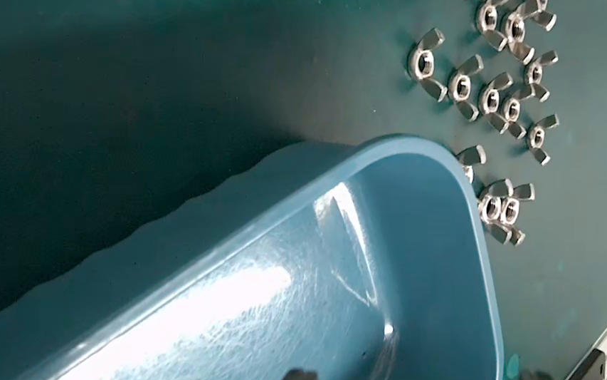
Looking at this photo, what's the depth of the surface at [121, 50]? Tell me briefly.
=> In this image, the depth of the surface at [121, 50] is roughly 167 mm.
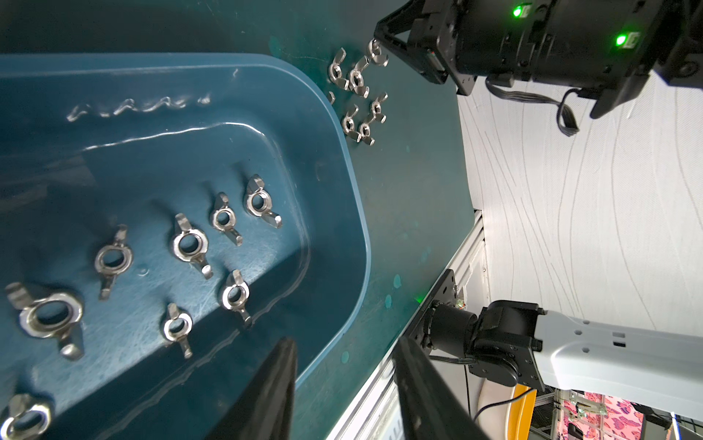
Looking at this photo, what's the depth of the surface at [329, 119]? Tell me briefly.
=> In this image, the depth of the surface at [329, 119] is roughly 155 mm.
